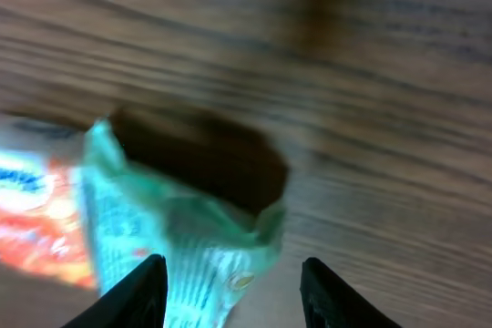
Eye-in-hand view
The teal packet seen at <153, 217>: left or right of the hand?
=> From the hand's current position, the teal packet seen at <153, 217> is to the left.
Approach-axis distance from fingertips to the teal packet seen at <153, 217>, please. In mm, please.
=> For the fingertips to be even with the teal packet seen at <153, 217>, the arm must advance 10 mm.
